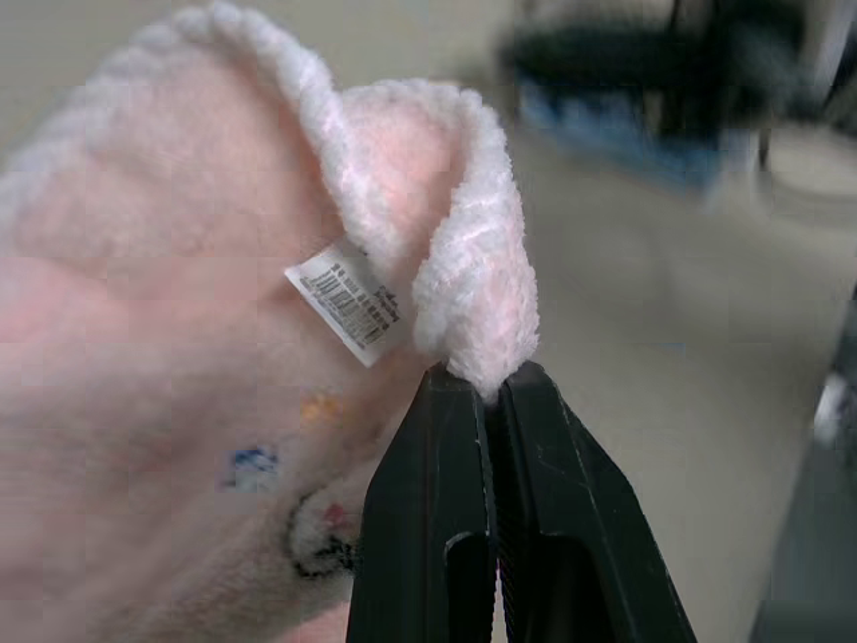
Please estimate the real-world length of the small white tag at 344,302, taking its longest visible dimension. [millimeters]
Roughly 26 millimeters.
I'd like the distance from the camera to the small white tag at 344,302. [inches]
Roughly 4.5 inches.
